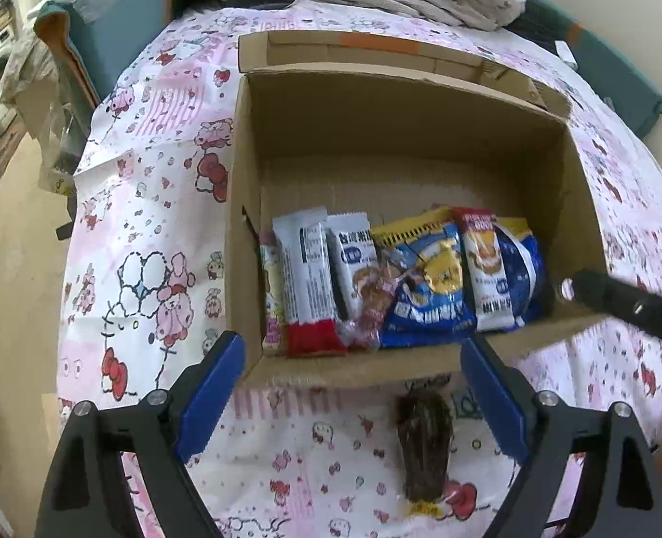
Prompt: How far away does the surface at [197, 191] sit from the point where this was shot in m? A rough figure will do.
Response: Approximately 0.27 m.

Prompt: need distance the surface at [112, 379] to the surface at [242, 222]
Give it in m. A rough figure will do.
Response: Approximately 0.18 m.

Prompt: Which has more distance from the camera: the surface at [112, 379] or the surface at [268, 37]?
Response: The surface at [268, 37].

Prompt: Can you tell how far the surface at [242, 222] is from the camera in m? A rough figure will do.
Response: Approximately 0.17 m.

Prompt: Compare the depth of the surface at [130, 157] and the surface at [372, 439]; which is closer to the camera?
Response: The surface at [372, 439].

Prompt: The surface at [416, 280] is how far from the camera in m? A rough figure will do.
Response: Approximately 0.22 m.

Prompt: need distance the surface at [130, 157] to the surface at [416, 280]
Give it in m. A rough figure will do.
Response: Approximately 0.34 m.

